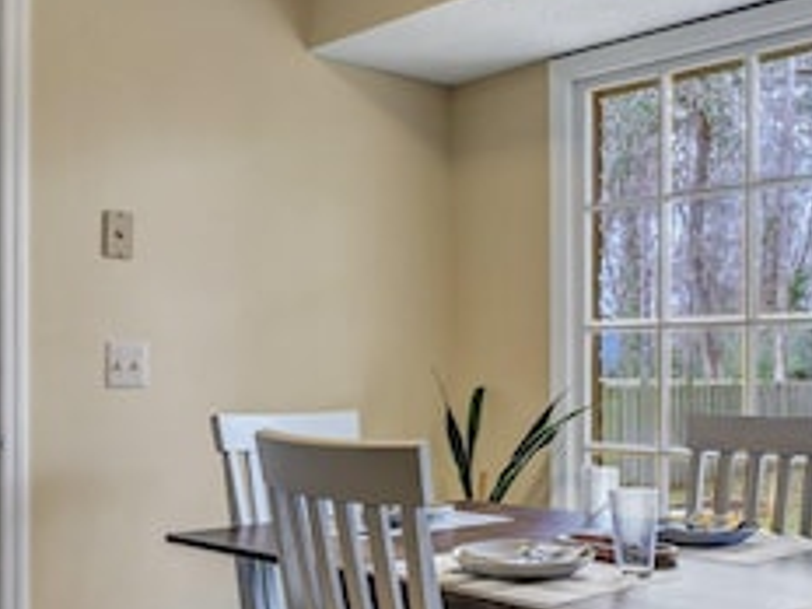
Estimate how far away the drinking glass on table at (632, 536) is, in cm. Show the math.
Opposite edges: (637, 486), (637, 575)
Actual span ≈ 14.5 cm
Apparent span = 575 - 486 = 89 px
Focal length ≈ 1070 px
Distance = focal length * actual span / apparent span = 1070 * 14.5 / 89 = 174.3 cm
